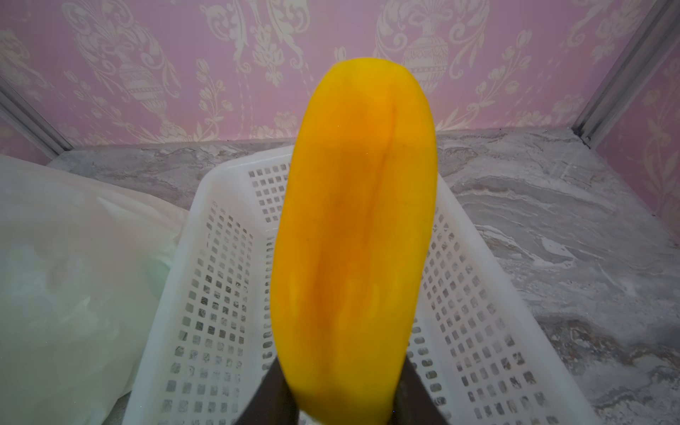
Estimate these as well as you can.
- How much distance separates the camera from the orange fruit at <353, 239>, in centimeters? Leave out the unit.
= 6.6
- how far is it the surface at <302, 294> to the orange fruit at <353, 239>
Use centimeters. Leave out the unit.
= 2.0
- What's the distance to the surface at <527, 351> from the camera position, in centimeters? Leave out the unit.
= 15.2
